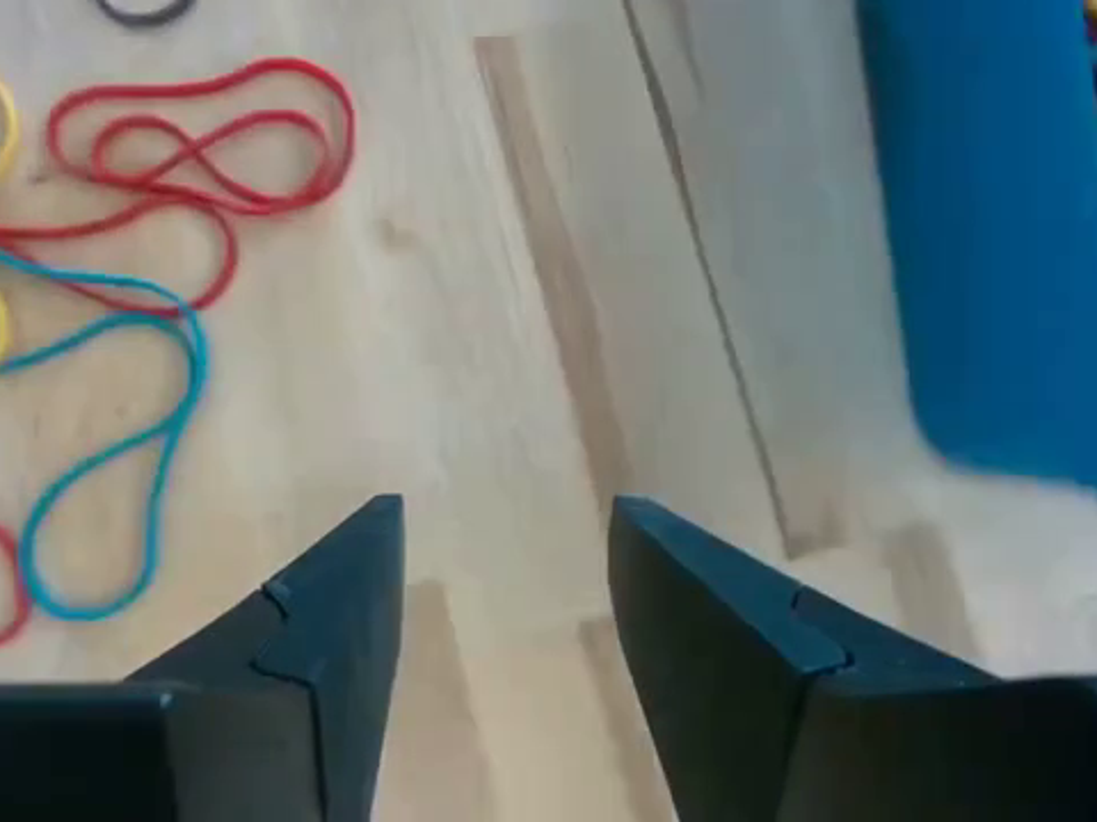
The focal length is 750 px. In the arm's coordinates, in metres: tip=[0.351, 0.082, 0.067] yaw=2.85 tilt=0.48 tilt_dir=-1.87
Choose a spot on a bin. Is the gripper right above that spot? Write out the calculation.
Bin: pixel (1004, 252)
Going straight down, the gripper lands at: (490, 518)
Offset right in the image ≈ 0.109 m
Offset up in the image ≈ 0.058 m
Image right, in the arm's axes = (cos(yaw), sin(yaw)) = (cos(2.85), sin(2.85)) = (-0.958, 0.287)
Image up, in the arm's axes = (-sin(yaw), cos(yaw)) = (-0.287, -0.958)
Move = offset right * image right + offset up * image up = 0.109 * (-0.958, 0.287) + 0.058 * (-0.287, -0.958) = (-0.121, -0.024) m
Target = tip + move = (0.351, 0.082) + (-0.121, -0.024) = (0.230, 0.058) m
Distance to move = sqrt((-0.121)^2 + (-0.024)^2) = 0.123 m
Lined up (within 0.02 m)? 0.123 >= 0.02, so no
